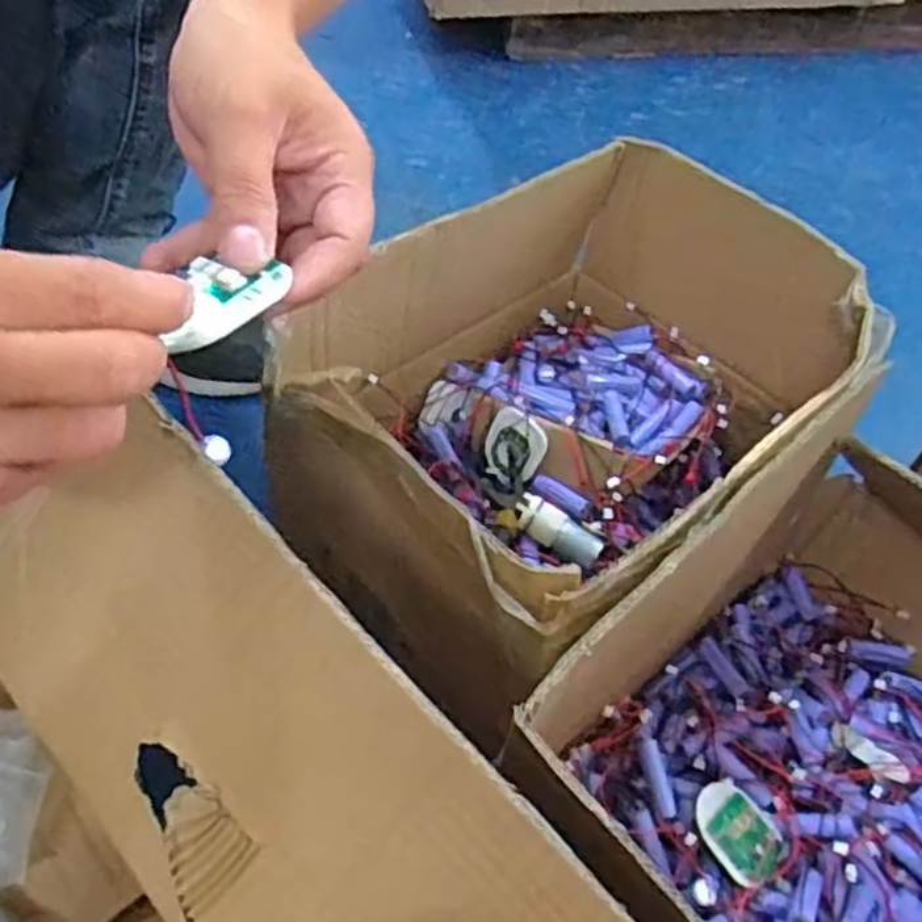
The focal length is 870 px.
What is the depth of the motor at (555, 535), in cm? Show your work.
Opposite edges: (516, 504), (599, 557)
Physical size ≈ 6.8 cm
Size in the image = √((599 − 516)² + (557 − 504)²) = 98 px
Depth = focal length × physical size / size in the image = 870 × 6.8 / 98 = 60.4 cm
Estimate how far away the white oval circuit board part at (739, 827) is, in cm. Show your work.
Opposite edges: (703, 788), (772, 876)
Physical size ≈ 6.9 cm
Size in the image = √((772 − 703)² + (876 − 788)²) = 112 px
Depth = focal length × physical size / size in the image = 870 × 6.9 / 112 = 53.6 cm
